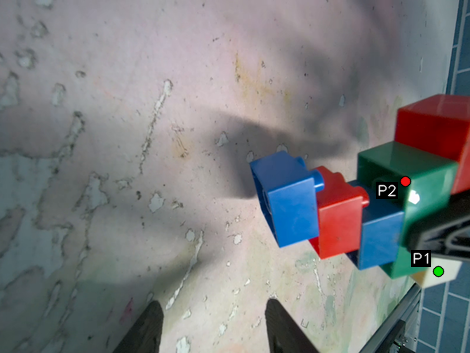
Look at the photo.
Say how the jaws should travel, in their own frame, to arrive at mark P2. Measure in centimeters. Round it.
Right: 9 centimetres / up: 5 centimetres / forward: 2 centimetres
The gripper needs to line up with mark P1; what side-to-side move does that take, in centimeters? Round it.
Right: 14 centimetres
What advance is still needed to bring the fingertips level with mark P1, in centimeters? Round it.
2 centimetres
